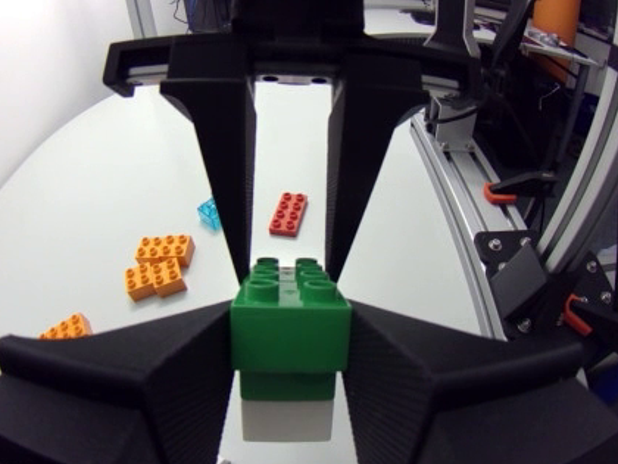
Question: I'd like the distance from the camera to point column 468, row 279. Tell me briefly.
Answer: Point column 468, row 279 appears at a camera distance of 31.4 centimeters.

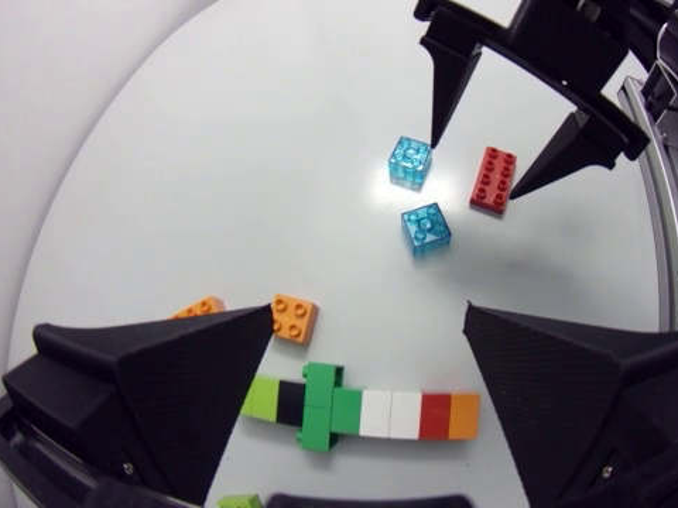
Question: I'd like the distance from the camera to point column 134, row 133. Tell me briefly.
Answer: Point column 134, row 133 appears at a camera distance of 40.4 centimeters.

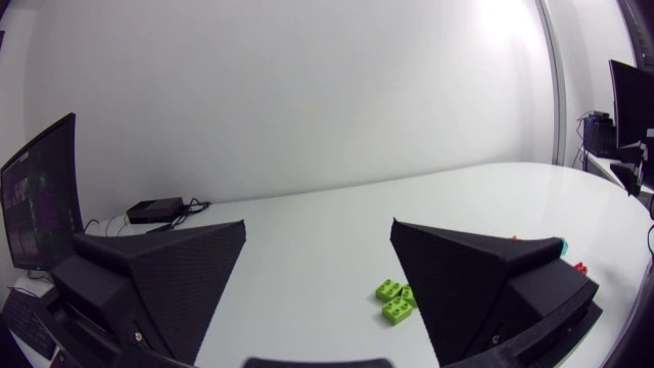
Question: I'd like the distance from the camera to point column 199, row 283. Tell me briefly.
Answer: Point column 199, row 283 appears at a camera distance of 6.5 centimeters.

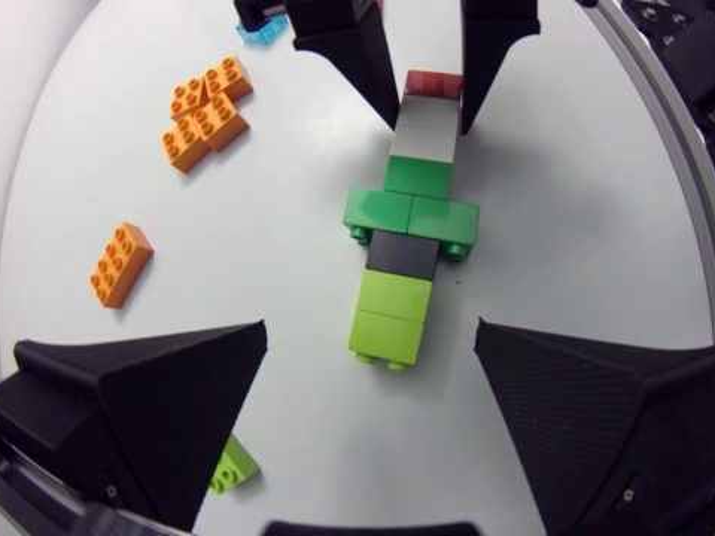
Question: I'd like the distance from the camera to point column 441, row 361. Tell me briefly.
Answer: Point column 441, row 361 appears at a camera distance of 16.9 centimeters.

